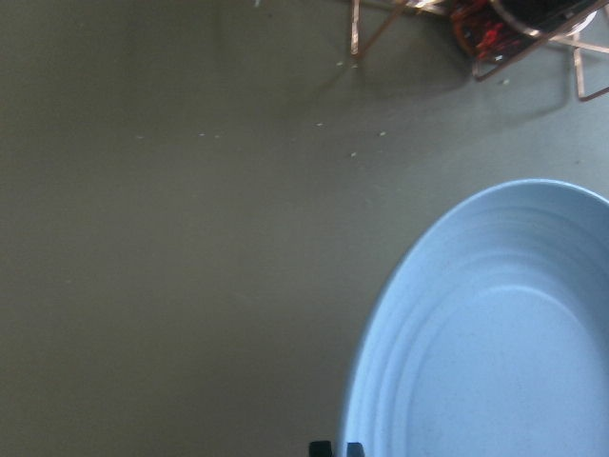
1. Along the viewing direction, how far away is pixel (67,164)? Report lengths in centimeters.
roughly 22.2 centimetres
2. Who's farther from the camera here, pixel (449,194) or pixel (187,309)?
pixel (449,194)
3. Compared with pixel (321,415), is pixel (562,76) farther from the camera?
yes
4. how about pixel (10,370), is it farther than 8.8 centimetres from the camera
yes
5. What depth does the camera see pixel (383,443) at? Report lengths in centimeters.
roughly 17.9 centimetres
